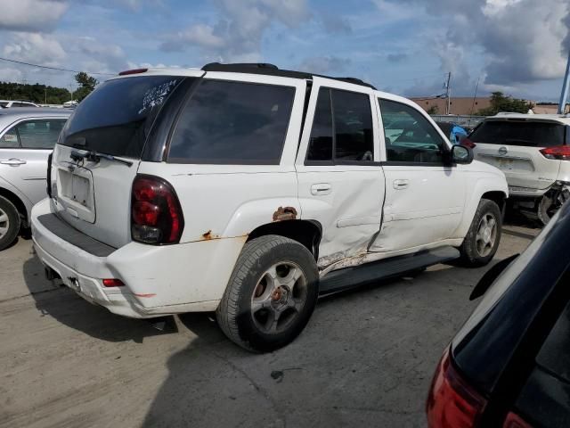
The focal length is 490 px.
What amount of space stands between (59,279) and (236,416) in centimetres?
160

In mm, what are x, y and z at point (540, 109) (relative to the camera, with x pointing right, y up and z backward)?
(20628, 8460, -39562)

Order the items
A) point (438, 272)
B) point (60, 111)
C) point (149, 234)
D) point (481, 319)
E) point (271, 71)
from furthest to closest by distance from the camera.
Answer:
1. point (60, 111)
2. point (438, 272)
3. point (271, 71)
4. point (149, 234)
5. point (481, 319)

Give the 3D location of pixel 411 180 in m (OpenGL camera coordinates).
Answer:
(1.10, 0.29, -4.29)

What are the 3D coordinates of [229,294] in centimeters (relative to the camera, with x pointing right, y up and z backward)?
(-36, -52, -313)

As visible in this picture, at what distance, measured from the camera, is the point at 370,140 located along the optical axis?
160 inches

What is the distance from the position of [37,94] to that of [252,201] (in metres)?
64.9

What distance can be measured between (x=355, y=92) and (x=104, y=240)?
227 centimetres

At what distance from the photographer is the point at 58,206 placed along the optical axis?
368cm

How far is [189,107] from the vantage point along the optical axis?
3.02m

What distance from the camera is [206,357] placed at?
338cm

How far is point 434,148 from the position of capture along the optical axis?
184 inches

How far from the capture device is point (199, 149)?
301 cm

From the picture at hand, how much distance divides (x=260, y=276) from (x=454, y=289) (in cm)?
249

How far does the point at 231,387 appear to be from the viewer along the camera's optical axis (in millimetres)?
3035

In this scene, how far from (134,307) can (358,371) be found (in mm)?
1508

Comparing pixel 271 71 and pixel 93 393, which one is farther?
pixel 271 71

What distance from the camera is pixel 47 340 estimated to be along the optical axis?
3572 mm

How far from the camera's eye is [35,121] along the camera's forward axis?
19.7 ft

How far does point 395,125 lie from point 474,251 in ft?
6.04

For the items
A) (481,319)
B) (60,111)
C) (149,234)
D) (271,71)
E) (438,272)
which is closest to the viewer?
(481,319)

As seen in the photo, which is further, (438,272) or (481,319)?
(438,272)

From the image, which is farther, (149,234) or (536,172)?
(536,172)
